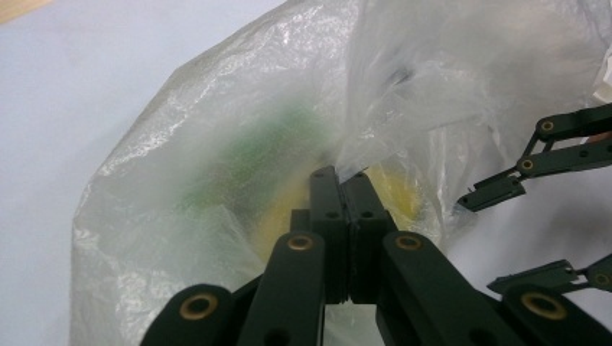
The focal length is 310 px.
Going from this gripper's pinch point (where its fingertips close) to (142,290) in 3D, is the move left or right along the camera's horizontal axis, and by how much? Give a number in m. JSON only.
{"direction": "left", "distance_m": 0.098}

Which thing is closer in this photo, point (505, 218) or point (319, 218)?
point (319, 218)

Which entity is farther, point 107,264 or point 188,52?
point 188,52

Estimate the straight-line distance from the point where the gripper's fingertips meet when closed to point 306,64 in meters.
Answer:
0.088

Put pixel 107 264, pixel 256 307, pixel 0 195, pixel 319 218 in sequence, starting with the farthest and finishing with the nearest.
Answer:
1. pixel 0 195
2. pixel 107 264
3. pixel 319 218
4. pixel 256 307

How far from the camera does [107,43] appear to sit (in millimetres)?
254

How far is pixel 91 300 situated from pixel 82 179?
0.087 metres

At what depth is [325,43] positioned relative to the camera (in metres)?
0.170

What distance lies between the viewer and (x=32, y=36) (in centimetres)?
24.8

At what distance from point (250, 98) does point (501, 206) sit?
214mm

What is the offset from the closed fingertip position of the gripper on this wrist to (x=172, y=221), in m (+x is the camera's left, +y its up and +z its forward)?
(0.086, -0.020, 0.065)

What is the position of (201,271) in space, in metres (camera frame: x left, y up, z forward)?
(0.057, -0.054, 0.170)

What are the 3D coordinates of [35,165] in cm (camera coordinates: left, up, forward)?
(18.7, 0.6, 21.5)

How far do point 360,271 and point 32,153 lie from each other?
250mm

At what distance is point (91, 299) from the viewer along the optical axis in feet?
0.567

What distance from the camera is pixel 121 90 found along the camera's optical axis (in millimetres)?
242

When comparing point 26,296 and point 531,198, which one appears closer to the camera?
point 26,296

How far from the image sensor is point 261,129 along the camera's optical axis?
0.571 ft

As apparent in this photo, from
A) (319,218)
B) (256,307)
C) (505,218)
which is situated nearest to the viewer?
(256,307)

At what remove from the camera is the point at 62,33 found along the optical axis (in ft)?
0.828

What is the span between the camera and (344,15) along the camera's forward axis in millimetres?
172

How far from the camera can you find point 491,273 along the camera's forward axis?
0.231 meters

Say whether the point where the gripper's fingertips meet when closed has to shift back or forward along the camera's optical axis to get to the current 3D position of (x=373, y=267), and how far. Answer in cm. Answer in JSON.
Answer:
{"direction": "back", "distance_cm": 3.5}

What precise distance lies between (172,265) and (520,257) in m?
0.247

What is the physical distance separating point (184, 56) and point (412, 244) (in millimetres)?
253

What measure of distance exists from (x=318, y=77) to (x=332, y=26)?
1.14 inches

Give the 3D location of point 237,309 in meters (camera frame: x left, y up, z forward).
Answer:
(0.013, -0.027, 0.061)
